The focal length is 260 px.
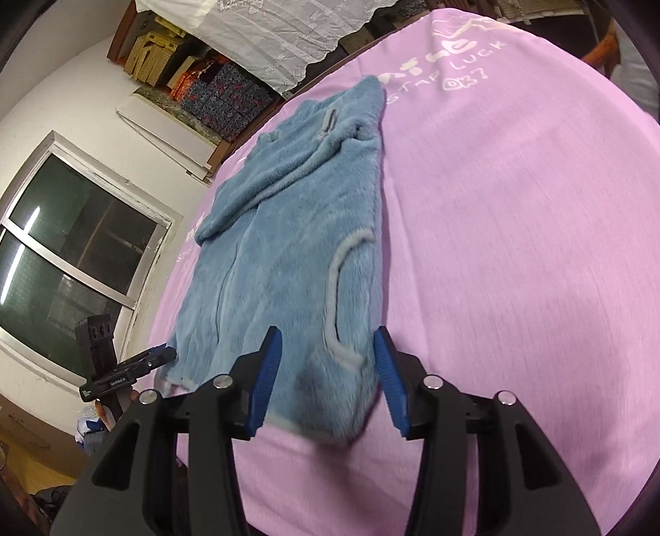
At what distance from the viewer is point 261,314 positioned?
18.7cm

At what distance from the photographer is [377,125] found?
0.731 feet

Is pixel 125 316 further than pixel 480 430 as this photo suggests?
Yes

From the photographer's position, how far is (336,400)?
11.5cm

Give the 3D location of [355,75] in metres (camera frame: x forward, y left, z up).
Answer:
(0.395, -0.052, 0.378)

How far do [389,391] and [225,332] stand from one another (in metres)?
0.174

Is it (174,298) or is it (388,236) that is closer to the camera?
(388,236)

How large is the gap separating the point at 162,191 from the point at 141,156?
0.285 m

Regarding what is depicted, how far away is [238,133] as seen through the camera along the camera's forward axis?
1.500 meters

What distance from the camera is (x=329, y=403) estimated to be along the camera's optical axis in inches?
4.60

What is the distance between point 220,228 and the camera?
0.367m

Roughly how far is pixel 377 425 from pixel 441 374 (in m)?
0.038

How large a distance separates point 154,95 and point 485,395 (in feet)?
6.725

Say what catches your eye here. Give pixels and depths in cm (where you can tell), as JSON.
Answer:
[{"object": "jacket", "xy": [288, 246], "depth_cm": 21.0}, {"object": "window", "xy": [71, 256]}]

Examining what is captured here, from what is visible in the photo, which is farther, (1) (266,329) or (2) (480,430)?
(1) (266,329)

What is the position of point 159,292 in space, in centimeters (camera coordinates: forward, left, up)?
(118.2, 94.0, -13.4)

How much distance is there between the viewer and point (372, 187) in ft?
0.549

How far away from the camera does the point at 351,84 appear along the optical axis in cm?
35.8
